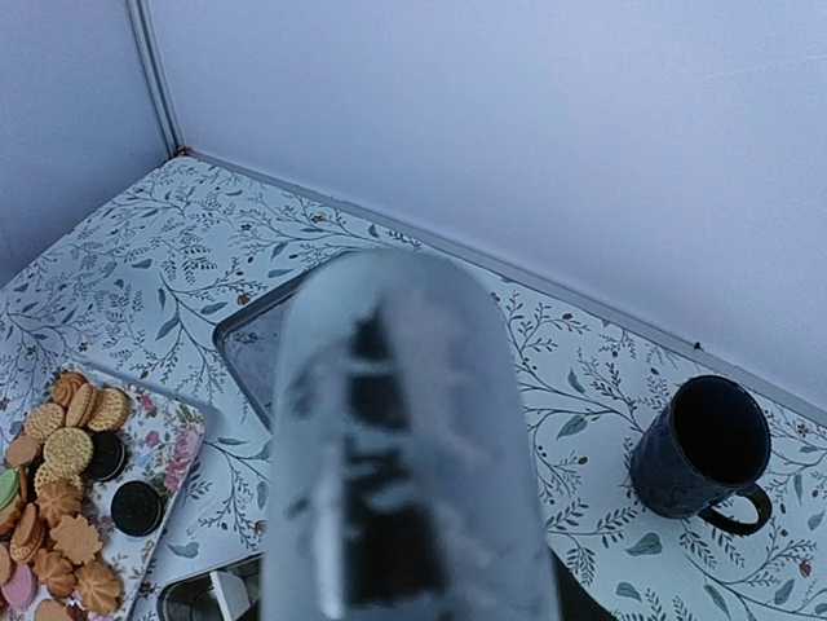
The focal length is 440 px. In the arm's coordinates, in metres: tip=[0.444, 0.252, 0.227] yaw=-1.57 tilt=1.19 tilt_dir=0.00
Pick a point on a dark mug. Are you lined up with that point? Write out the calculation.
Dark mug: pixel (702, 453)
Where the gripper would land if lowered straight down: (420, 605)
Error right in the image ≈ 0.235 m
Error up in the image ≈ 0.087 m
Image right, in the arm's axes = (cos(yaw), sin(yaw)) = (cos(-1.57), sin(-1.57)) = (0.001, -1.000)
Image up, in the arm's axes = (-sin(yaw), cos(yaw)) = (1.000, 0.001)
Move = error right × image right + error up × image up = 0.235 × (0.001, -1.000) + 0.087 × (1.000, 0.001) = (0.087, -0.235) m
New position = tip + move = (0.444, 0.252) + (0.087, -0.235) = (0.531, 0.017) m
Distance to move = √(0.087² + (-0.235)²) = 0.251 m
Lined up (within 0.02 m)? 0.251 ≥ 0.02, so no
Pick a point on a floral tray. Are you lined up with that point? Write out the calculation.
Floral tray: pixel (162, 432)
Where the gripper would land if lowered straight down: (420, 605)
Error right in the image ≈ -0.222 m
Error up in the image ≈ 0.124 m
Image right, in the arm's axes = (cos(yaw), sin(yaw)) = (cos(-1.57), sin(-1.57)) = (0.001, -1.000)
Image up, in the arm's axes = (-sin(yaw), cos(yaw)) = (1.000, 0.001)
Move = error right × image right + error up × image up = -0.222 × (0.001, -1.000) + 0.124 × (1.000, 0.001) = (0.124, 0.222) m
New position = tip + move = (0.444, 0.252) + (0.124, 0.222) = (0.568, 0.474) m
Distance to move = √(0.124² + 0.222²) = 0.254 m
Lined up (within 0.02 m)? 0.254 ≥ 0.02, so no
